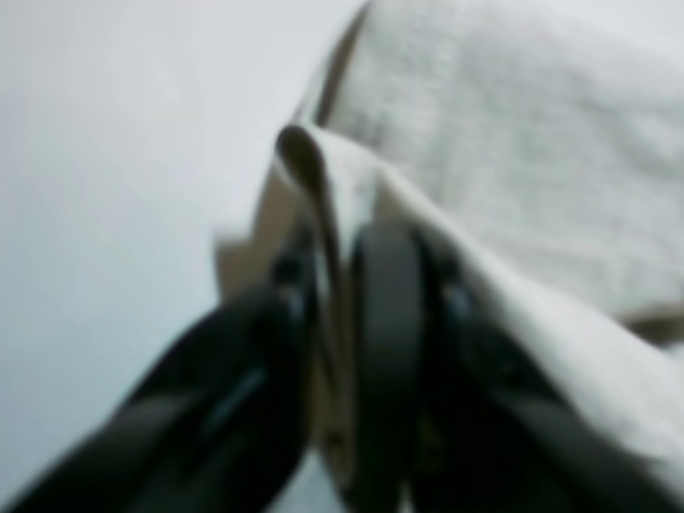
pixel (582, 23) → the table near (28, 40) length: 11.5 cm
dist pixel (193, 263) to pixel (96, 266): 1.6 cm
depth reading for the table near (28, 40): 13.3 cm
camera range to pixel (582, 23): 15.9 cm
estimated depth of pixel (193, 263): 12.1 cm
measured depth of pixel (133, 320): 11.5 cm
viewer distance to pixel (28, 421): 10.6 cm
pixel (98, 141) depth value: 12.7 cm
